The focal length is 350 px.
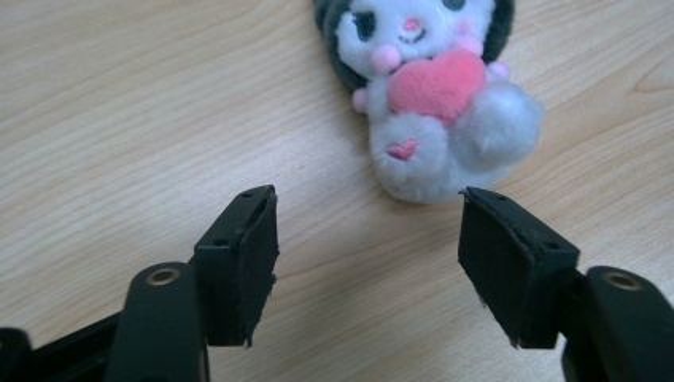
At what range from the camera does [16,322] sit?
13.5 cm

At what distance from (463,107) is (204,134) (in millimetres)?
113

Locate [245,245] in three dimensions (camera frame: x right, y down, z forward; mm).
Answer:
(-20, 12, 75)

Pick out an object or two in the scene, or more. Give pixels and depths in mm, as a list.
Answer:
- plush toy (429, 112): 107 mm

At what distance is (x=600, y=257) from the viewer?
13.7cm

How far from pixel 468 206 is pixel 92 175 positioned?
15.7cm

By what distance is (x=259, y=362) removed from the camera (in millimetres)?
128

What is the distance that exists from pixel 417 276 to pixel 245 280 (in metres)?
0.081

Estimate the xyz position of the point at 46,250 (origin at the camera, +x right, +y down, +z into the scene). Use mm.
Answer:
(-122, 25, 143)

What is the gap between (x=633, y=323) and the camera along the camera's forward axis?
53mm

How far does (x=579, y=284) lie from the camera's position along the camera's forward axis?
0.067 metres

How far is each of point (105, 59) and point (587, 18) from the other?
24.5cm

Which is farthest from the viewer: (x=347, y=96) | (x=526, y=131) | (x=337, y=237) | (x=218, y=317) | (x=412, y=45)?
(x=347, y=96)

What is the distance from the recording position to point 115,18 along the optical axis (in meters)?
0.182

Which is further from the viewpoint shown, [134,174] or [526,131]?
[134,174]

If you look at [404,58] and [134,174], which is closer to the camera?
[404,58]

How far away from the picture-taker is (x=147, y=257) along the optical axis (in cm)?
14.1

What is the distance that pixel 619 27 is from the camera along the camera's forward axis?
0.171m
